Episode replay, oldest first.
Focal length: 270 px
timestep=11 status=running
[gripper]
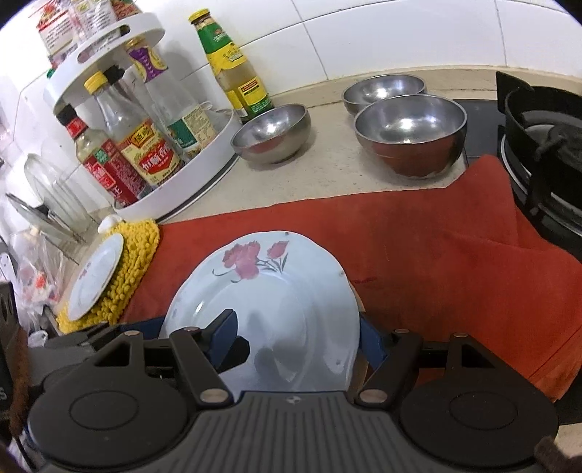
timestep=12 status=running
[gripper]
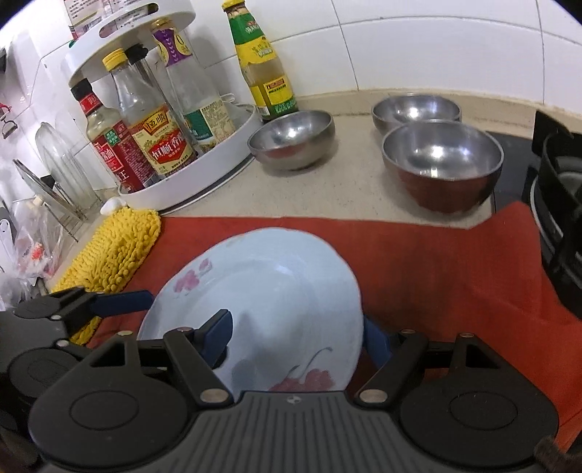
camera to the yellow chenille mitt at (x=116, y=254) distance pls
roughly 329 mm
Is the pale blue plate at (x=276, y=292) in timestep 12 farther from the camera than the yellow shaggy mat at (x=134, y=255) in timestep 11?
no
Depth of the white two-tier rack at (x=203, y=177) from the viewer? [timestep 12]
roughly 354 mm
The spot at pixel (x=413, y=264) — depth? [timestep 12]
roughly 188 mm
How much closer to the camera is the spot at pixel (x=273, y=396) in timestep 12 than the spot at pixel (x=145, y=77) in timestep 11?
214 mm
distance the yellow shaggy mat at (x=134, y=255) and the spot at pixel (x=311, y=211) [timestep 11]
roughly 253 mm
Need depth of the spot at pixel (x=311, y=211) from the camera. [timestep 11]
roughly 260 mm
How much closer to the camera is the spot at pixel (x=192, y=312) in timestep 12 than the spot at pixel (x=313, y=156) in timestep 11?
157 mm
